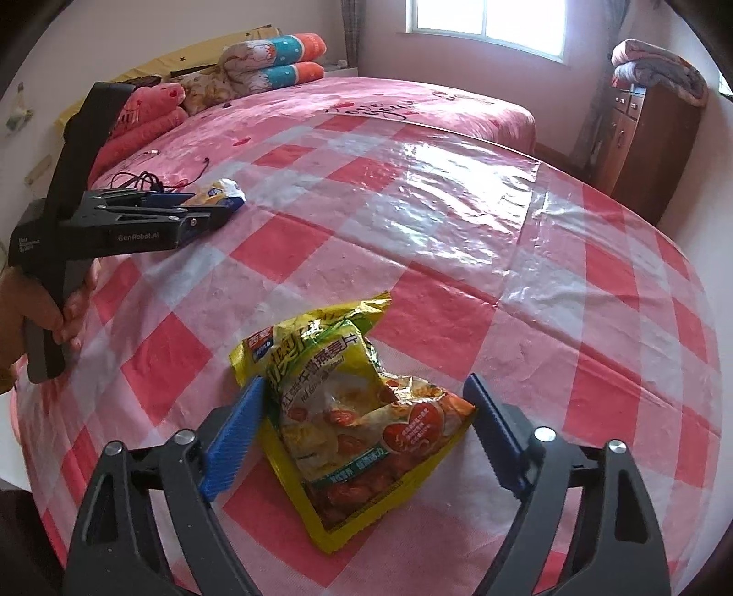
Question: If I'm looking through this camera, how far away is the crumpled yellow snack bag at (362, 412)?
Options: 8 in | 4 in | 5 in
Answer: 4 in

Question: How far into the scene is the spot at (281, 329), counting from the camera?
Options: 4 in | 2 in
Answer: 4 in

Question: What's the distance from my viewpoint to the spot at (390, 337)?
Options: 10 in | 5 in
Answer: 5 in

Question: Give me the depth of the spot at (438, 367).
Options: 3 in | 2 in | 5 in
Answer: 5 in

